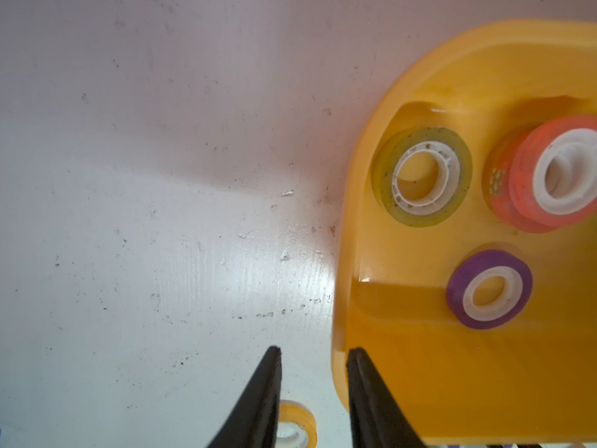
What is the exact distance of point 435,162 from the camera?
0.14 m

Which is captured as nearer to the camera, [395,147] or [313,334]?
[395,147]

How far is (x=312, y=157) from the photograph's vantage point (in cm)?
14.2

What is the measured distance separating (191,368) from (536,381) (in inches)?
8.93

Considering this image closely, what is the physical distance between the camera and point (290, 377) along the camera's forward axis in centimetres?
19.3

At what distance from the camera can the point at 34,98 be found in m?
0.14

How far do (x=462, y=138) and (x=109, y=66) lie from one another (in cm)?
18.9

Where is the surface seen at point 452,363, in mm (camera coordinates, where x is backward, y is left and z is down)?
(-151, -96, 81)

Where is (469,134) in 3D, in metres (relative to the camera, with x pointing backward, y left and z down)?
(-0.135, -0.097, -0.047)

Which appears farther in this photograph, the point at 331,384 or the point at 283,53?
the point at 331,384

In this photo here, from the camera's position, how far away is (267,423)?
0.248 ft

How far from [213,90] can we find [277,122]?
0.117 feet

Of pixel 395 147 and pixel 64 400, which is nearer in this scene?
pixel 395 147

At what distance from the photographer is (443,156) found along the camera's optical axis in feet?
0.42

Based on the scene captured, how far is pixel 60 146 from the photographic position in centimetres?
14.3

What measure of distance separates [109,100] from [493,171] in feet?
0.69

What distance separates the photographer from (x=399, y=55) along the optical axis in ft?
0.41

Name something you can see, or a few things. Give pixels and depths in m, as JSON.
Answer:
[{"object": "olive-yellow roll", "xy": [382, 182], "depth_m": 0.130}, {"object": "slim purple roll", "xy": [455, 291], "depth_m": 0.161}, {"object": "red-orange roll", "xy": [574, 124], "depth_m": 0.115}]
